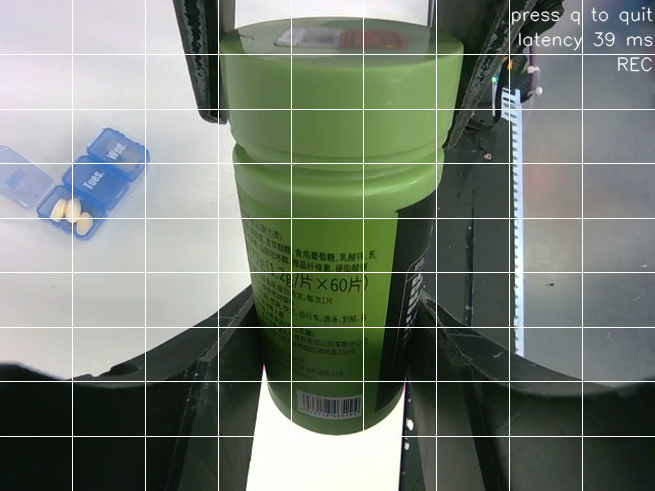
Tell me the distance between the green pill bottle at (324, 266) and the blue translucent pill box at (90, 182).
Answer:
approximately 11.2 inches
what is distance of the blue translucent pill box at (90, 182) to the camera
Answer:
approximately 11.8 inches
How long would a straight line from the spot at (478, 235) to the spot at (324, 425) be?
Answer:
approximately 13.7 inches
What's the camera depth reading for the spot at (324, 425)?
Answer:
approximately 4.6 inches
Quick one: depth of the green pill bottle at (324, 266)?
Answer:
approximately 3.3 inches
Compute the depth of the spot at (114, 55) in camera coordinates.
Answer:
approximately 13.6 inches
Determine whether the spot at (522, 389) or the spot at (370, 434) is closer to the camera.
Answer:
the spot at (522, 389)
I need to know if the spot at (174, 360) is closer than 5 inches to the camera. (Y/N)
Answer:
Y
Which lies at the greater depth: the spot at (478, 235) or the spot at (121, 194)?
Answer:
the spot at (478, 235)
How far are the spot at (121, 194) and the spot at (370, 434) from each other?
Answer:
approximately 11.3 inches
